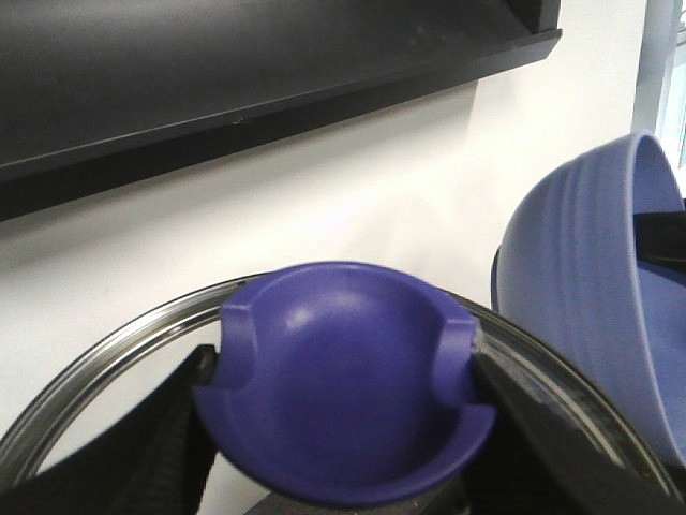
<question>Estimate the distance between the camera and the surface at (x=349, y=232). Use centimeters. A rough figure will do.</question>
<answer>44 centimeters.</answer>
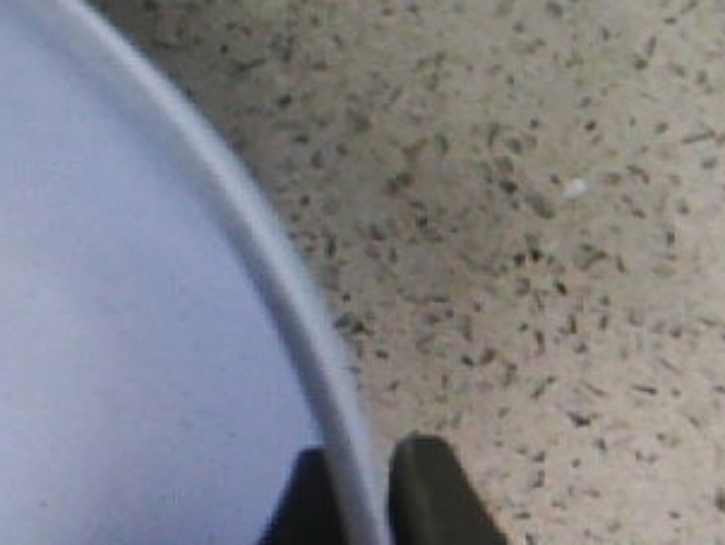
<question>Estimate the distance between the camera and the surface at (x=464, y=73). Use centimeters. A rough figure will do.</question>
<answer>17 centimeters.</answer>
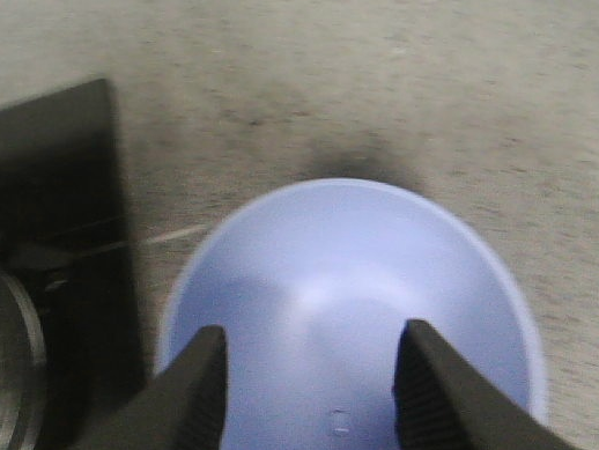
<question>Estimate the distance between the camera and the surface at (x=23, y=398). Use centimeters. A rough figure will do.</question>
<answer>33 centimeters.</answer>
